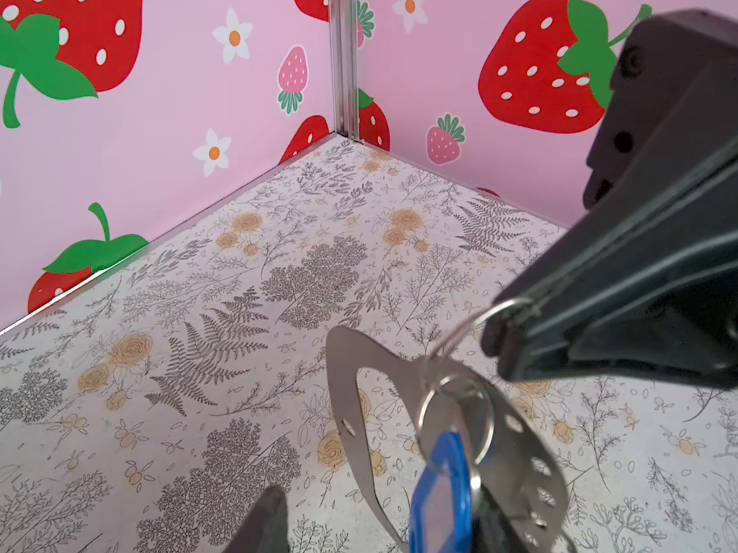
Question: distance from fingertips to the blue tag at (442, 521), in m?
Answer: 0.017 metres.

